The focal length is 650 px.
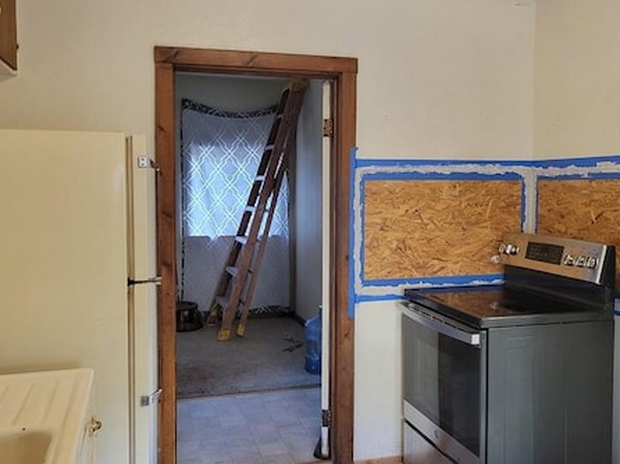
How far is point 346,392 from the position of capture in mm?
3182

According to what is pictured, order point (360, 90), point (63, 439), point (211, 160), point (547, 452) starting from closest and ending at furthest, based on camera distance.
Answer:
point (63, 439) → point (547, 452) → point (360, 90) → point (211, 160)

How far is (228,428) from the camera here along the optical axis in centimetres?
373

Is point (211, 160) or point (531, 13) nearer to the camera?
point (531, 13)

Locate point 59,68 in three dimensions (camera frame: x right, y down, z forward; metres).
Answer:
(-1.04, -0.68, 2.80)

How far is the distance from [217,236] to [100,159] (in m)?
4.40

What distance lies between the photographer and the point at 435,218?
3.24m

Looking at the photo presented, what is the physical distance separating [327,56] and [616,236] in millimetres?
1540

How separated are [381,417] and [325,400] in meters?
0.29

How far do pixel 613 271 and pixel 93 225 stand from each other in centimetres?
200

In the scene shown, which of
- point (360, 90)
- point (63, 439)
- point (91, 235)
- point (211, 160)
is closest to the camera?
point (63, 439)

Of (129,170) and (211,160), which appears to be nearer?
(129,170)

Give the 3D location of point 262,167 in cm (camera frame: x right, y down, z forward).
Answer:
(-44, -60, 605)

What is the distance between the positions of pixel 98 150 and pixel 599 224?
6.85 ft

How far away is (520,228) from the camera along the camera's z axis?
334 cm

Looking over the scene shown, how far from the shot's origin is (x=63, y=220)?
6.77ft

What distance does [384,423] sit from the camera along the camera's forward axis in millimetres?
3249

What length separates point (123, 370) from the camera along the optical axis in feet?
7.05

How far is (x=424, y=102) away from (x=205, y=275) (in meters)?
3.81

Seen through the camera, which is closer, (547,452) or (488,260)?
(547,452)

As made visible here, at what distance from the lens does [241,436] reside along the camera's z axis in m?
3.61

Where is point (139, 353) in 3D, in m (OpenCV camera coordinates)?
(-0.55, 0.40, 2.18)

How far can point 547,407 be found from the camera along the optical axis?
2531mm
